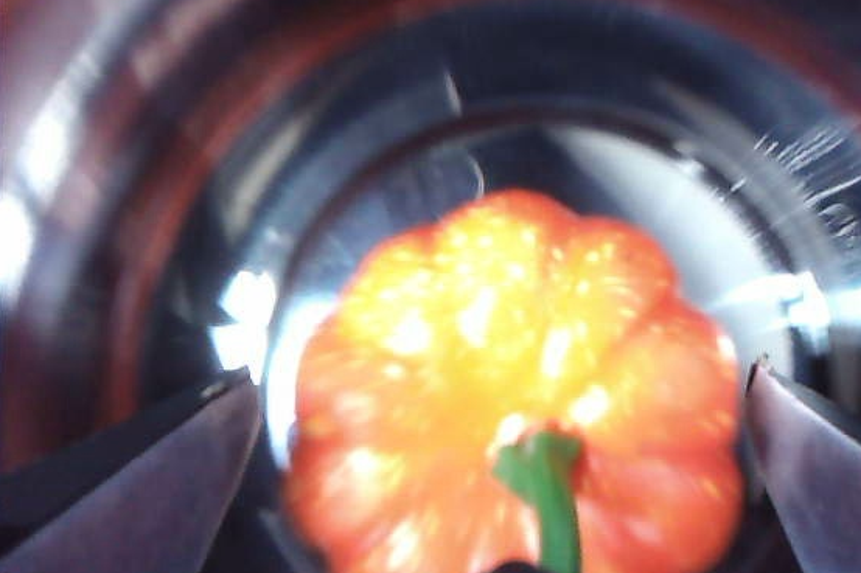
In the picture from the camera on the wrist, what's the up/down difference between the orange pumpkin seen at 460,340 and the gripper's direction line? Measure in centimetres. Just the number. Count up as positive.
Answer:
+2.0
I'd like the distance from the camera to the orange pumpkin seen at 460,340. Measure in centimetres. Just the number.
Answer:
10.7
My fingers vs the orange pumpkin seen at 460,340: how far apart, left to right? Measure in centimetres. Just the number. Use signs: + is left.
Answer:
+0.7
